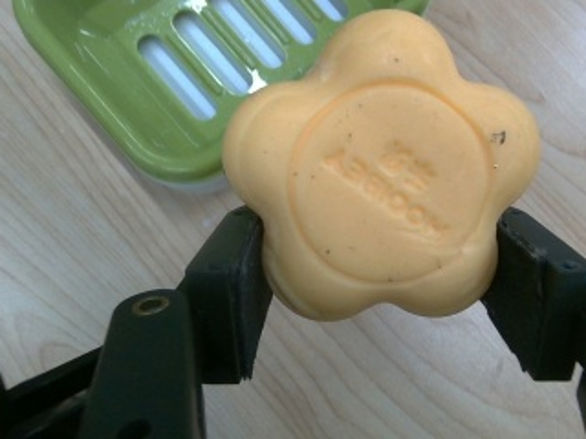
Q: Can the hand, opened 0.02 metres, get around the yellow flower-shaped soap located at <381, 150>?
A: no
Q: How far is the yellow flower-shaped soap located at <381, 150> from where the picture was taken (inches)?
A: 3 inches
